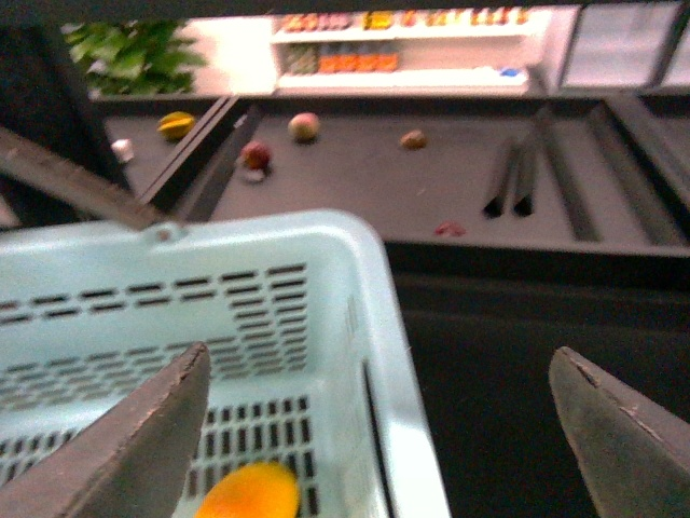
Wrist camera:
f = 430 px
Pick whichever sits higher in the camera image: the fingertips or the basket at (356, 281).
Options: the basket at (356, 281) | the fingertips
the basket at (356, 281)
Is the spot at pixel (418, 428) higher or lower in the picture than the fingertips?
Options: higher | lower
lower
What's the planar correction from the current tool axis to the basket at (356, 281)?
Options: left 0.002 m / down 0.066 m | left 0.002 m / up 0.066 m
left 0.002 m / down 0.066 m
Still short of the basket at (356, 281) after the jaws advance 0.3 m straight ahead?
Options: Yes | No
No
